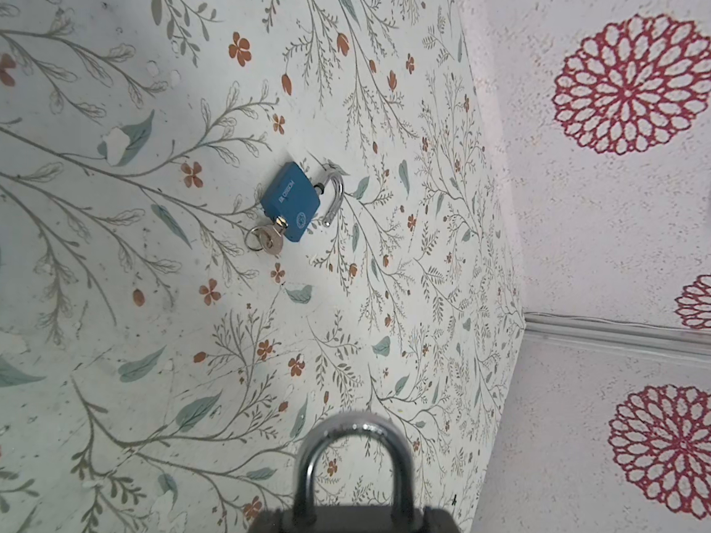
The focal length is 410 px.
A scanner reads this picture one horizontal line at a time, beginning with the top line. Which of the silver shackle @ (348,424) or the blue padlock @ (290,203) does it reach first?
the blue padlock
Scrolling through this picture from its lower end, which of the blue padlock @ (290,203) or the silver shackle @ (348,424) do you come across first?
the silver shackle
